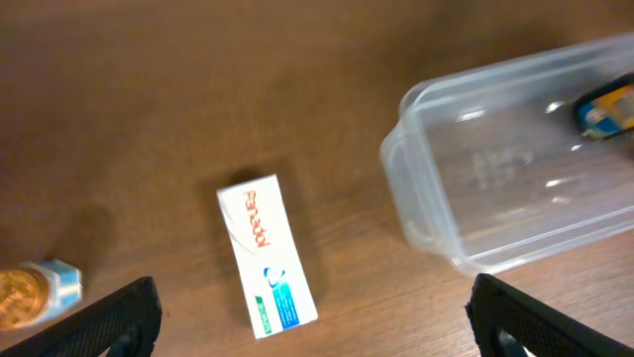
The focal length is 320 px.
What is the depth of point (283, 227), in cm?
26.0
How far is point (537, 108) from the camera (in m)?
0.34
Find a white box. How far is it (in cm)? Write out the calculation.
Location: (280, 305)
Opposite edges: (245, 182), (287, 328)
Apparent size = √((287 - 245)² + (328 - 182)²) = 152 px
Real size ≈ 11.9 cm
Distance from the camera = focal length · real size / apparent size = 320 · 11.9 / 152 = 25.1 cm
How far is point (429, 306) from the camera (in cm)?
29.2
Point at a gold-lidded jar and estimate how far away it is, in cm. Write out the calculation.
Location: (25, 288)
Opposite edges: (24, 268), (24, 325)
Apparent size = 325 - 268 = 57 px
Real size ≈ 3.8 cm
Distance from the camera = focal length · real size / apparent size = 320 · 3.8 / 57 = 21.3 cm
